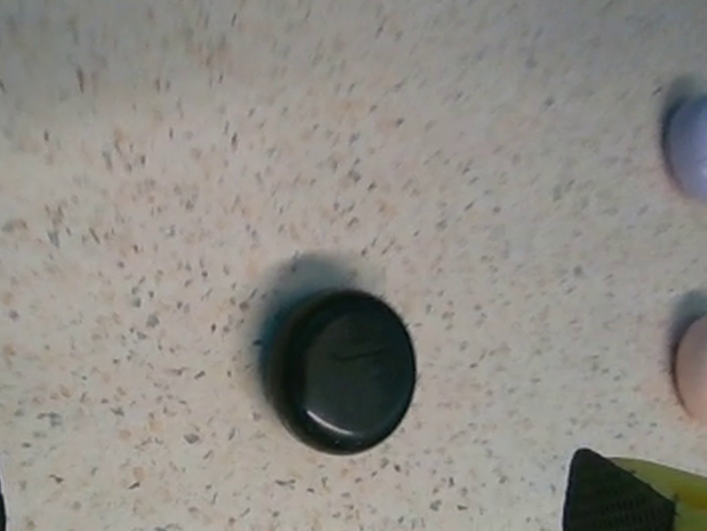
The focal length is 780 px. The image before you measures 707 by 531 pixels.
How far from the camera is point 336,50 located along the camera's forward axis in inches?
10.11

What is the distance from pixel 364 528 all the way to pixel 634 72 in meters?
0.23

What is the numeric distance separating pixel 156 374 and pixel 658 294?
22.7 centimetres

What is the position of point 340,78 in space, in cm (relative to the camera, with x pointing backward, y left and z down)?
(-25.7, 0.4, -6.2)

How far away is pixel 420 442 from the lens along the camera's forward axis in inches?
10.55

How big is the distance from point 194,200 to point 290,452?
81 millimetres

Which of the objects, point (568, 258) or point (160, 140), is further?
point (568, 258)

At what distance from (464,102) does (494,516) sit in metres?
0.15

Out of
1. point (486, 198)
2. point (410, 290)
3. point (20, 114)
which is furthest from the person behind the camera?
point (486, 198)

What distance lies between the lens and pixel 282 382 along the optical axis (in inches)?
8.74

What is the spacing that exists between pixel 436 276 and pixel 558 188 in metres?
0.07

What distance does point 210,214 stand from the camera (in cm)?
22.7

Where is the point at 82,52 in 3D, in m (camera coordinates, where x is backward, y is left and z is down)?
(-0.207, 0.075, -0.059)

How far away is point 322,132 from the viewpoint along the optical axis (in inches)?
9.92

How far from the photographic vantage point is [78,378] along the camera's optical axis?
0.665ft

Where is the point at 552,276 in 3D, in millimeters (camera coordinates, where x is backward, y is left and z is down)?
(-310, -76, 4)

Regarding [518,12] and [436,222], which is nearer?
[436,222]

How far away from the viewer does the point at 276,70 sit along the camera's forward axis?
0.24 m

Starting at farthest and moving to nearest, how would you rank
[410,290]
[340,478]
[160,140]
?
[410,290]
[340,478]
[160,140]

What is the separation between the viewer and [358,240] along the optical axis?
258 millimetres

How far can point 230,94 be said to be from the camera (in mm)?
233

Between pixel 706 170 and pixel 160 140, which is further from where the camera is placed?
pixel 706 170

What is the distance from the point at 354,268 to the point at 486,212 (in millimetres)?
64
